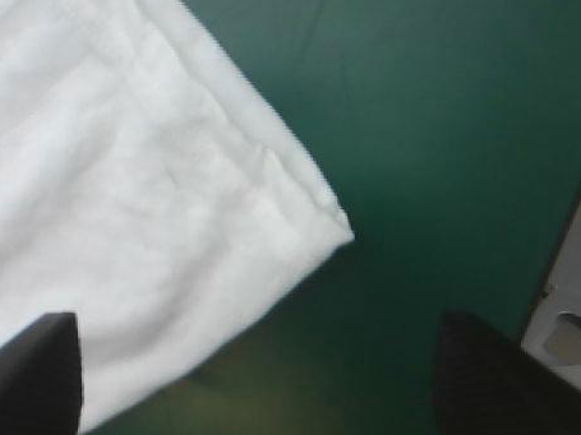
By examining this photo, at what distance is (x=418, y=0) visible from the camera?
0.184m

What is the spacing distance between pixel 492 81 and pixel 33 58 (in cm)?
13.5

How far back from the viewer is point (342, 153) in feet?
0.625

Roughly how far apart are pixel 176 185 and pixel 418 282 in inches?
3.14

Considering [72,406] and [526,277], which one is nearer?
[72,406]

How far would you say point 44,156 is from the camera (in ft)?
0.619

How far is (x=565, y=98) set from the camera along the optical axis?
0.616ft

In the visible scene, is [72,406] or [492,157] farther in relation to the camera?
[492,157]

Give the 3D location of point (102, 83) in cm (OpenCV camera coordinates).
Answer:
(-5.6, -4.0, 18.5)

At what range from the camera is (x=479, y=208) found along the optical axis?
193 mm

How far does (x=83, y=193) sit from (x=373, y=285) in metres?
0.094

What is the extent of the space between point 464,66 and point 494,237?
0.170 ft

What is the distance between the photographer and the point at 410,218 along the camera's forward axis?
19.4 centimetres

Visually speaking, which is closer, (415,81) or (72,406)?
(72,406)

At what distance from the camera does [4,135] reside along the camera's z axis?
0.187m

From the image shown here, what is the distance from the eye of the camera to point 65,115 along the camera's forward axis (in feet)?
0.613

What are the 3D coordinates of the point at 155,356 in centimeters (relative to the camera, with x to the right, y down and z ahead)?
(-4.3, 4.4, 20.1)

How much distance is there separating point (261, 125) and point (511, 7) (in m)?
0.079

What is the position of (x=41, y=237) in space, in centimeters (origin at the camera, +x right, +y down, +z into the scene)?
(-7.7, 0.6, 19.3)

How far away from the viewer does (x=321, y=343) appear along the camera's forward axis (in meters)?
0.203

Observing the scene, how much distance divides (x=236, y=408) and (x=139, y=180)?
8.1 cm
